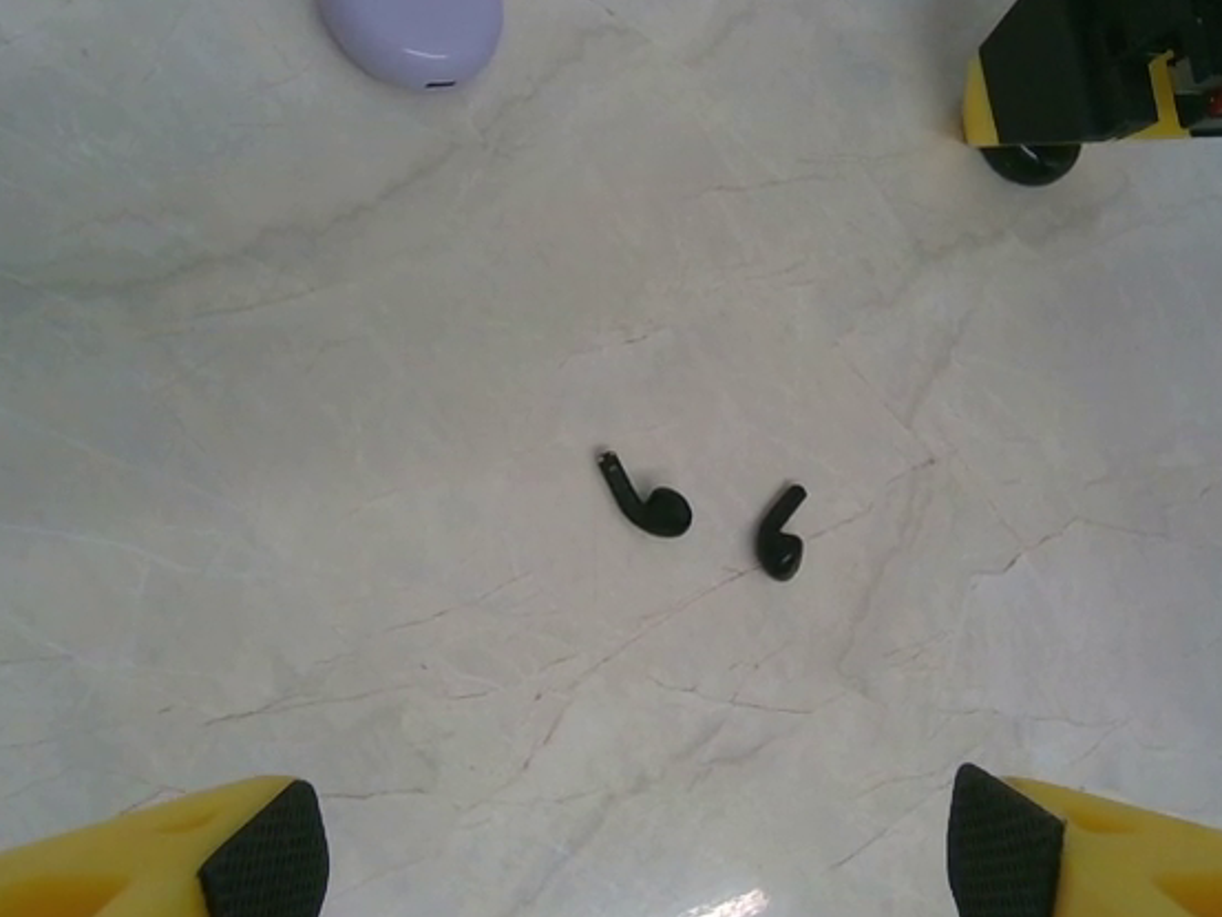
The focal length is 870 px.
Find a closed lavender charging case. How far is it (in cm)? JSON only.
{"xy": [407, 18], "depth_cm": 22.9}
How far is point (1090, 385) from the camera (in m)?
0.371
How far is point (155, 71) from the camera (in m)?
0.215
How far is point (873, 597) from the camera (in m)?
0.298
